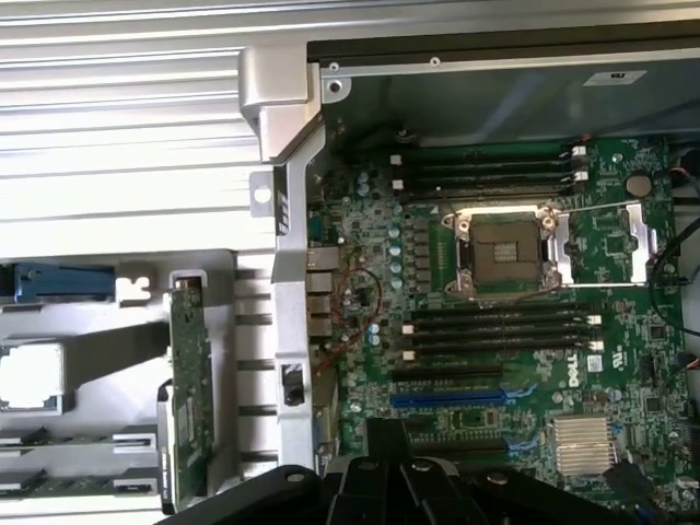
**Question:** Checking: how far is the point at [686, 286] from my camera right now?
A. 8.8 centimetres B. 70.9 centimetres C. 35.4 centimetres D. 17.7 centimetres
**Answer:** C

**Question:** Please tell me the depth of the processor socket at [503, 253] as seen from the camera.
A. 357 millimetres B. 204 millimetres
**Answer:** A

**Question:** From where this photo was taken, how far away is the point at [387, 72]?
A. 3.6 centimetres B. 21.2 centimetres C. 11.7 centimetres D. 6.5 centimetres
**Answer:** B

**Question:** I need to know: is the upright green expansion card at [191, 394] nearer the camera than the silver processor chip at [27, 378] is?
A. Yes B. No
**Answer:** B

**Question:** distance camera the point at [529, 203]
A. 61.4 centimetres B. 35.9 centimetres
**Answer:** B

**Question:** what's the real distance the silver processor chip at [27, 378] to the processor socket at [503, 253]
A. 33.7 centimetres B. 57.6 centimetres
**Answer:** A

